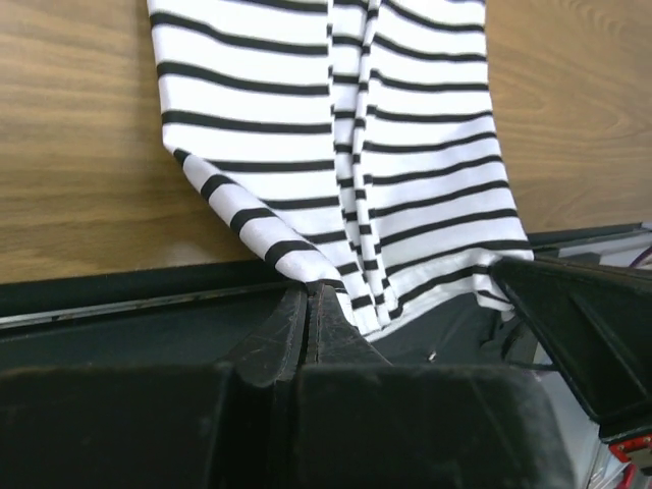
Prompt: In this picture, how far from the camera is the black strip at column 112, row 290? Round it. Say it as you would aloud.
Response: seven inches

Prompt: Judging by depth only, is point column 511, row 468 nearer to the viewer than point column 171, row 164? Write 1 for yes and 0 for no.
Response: 1

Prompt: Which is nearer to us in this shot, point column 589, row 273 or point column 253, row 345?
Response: point column 253, row 345

